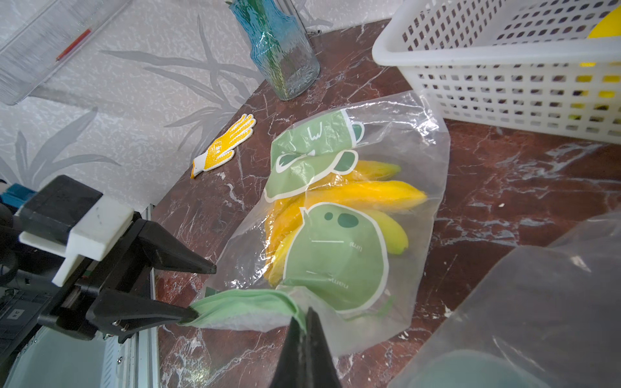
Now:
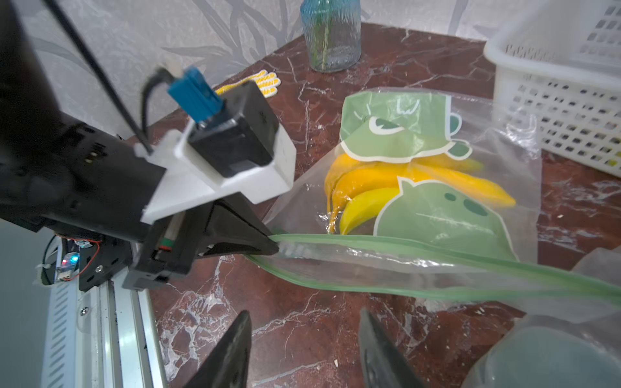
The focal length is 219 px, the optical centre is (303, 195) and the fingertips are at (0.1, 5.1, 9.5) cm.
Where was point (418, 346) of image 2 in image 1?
[342, 379]
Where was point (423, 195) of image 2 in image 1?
[311, 221]
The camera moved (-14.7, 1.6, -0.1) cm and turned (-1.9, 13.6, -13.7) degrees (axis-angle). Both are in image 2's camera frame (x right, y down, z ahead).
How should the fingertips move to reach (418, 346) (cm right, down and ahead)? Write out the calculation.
In image 1: (342, 379)
Lens distortion: small
With the camera's turn undone = (342, 379) rotated by (1.9, -13.6, 13.7) degrees = (247, 366)
Disparity in x = 247 - 418 = -171 px
Pixels from centre = 247 - 303 = -56 px
Depth = (focal length * move right - pixels from centre * move ahead) / disparity = (219 * (-14.7) - (-56) * (-0.1)) / (-171) = (-3219.3 - 5.6) / (-171) = -3224.9 / (-171) = 18.9 cm
Right of the camera ≈ 9.9 cm
Down from the camera ≈ 12.2 cm
Offset = (right, down, depth) - fingertips = (9.9, 12.2, 18.9) - (0.1, 5.1, 9.5) = (9.8, 7.1, 9.4) cm
Would the fingertips close on that exact spot? no
